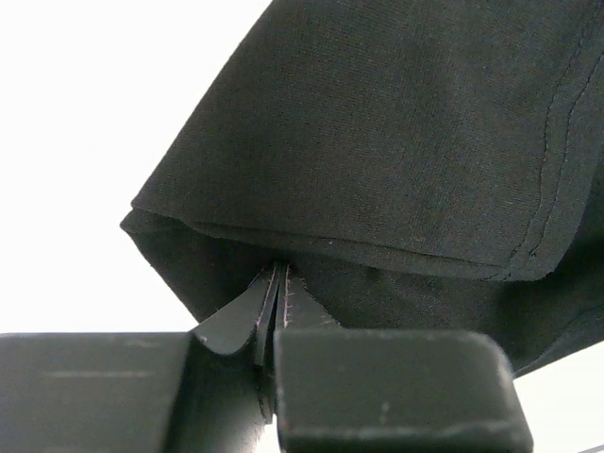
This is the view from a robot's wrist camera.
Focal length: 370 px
Prompt: Find the distance between the stitched hem @ <545, 179> and the camera. Report lengths in centimetres.
Response: 14.5cm

Prompt: What is the depth value of the surface at <297, 314>? Report lengths in centimetres.
Response: 9.2cm

Prompt: Please report the distance between the lens and the surface at <460, 177>. Report lengths in centimetres.
Response: 13.2cm

Prompt: If I'm looking through this camera, how far away is the surface at <494, 96>? Report lengths in centimetres.
Response: 13.2cm

Prompt: For this image, determine the depth of the surface at <504, 77>. Report lengths in centimetres.
Response: 13.1cm

